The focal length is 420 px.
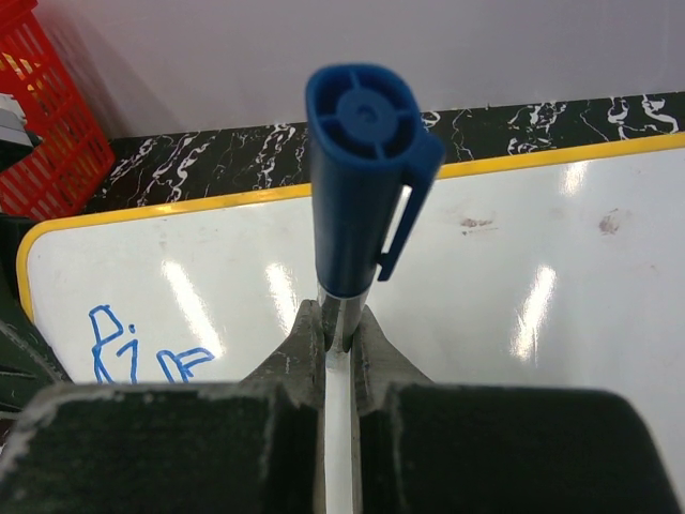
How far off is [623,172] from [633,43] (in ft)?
1.341

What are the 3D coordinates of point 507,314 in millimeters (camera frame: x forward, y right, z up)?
(174, 67, -22)

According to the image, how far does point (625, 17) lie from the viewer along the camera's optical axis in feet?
1.429

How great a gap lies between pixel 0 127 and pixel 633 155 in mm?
299

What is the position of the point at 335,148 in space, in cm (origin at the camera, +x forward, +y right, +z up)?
(4.7, -0.1, 1.3)

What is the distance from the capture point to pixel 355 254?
0.068m

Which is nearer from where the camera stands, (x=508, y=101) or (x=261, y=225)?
(x=261, y=225)

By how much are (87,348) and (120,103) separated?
56.5 centimetres

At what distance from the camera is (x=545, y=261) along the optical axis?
0.560 feet

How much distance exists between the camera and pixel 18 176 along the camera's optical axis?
497 mm

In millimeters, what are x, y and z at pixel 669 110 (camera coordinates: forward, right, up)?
(469, 365, 171)

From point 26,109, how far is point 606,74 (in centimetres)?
69.3

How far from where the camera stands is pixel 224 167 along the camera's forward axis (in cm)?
59.1

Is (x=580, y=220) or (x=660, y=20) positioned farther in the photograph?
(x=660, y=20)

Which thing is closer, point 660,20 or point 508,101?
point 660,20

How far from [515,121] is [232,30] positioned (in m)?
0.372

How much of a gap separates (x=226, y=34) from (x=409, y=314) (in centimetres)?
50.1

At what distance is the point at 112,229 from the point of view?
216 millimetres

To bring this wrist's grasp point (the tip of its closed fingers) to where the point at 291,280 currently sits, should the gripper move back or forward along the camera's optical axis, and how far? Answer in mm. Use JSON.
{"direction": "forward", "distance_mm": 47}

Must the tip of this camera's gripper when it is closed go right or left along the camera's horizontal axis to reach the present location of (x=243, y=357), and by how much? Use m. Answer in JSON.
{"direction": "left", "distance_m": 0.048}

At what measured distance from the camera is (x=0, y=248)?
0.774ft

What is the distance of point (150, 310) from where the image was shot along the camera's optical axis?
214mm

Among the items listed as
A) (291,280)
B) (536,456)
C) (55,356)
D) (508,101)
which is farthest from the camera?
(508,101)

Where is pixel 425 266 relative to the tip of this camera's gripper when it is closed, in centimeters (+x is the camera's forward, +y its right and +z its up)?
(3.3, 3.6, 1.7)

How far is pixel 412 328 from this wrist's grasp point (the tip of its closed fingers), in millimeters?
48

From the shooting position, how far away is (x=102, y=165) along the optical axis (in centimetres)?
63.2

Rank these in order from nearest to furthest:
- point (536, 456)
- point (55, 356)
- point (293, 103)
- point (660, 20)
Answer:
1. point (536, 456)
2. point (55, 356)
3. point (660, 20)
4. point (293, 103)
